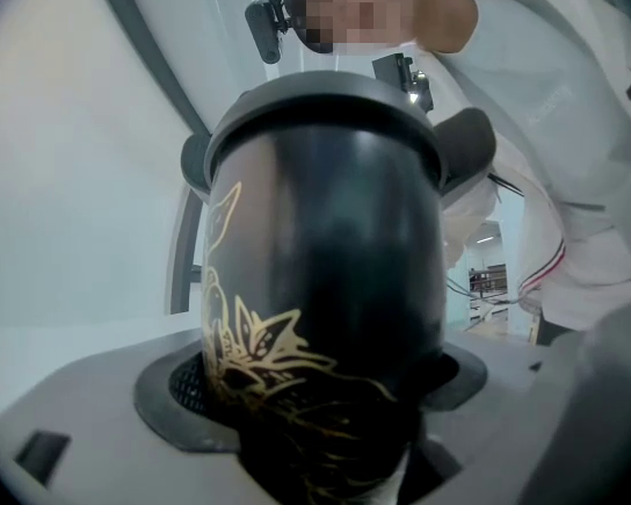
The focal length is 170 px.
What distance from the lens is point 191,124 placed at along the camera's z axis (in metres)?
0.788

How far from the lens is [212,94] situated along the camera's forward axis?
66.1 cm

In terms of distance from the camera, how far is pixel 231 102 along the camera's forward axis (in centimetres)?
73.9

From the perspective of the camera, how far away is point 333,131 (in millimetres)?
68

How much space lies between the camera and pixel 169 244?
31.35 inches

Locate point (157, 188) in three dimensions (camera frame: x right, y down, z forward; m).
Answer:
(-0.791, -0.300, 0.661)

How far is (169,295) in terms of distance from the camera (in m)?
0.785

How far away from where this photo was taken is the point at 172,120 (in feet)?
2.094

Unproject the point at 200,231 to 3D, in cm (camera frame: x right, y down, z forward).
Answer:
(-80.0, -13.3, 108.2)

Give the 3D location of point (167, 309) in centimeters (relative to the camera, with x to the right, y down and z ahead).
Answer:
(-78.1, 31.8, 75.9)

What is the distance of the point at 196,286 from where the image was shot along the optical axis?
103.6cm

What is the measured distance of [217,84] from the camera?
0.602 meters

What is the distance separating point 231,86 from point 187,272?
3.490ft
